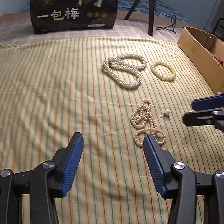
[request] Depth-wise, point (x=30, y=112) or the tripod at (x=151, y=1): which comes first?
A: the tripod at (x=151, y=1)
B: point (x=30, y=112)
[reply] B
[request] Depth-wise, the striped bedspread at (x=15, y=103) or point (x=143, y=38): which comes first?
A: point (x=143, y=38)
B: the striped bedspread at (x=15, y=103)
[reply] B
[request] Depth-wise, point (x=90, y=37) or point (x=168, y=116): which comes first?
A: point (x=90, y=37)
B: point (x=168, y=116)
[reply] B
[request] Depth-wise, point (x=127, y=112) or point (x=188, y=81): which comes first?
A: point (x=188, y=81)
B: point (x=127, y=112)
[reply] B
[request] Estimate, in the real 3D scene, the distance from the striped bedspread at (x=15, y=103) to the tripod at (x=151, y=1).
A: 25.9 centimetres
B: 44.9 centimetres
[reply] B
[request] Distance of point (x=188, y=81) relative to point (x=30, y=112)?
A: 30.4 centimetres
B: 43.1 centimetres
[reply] A
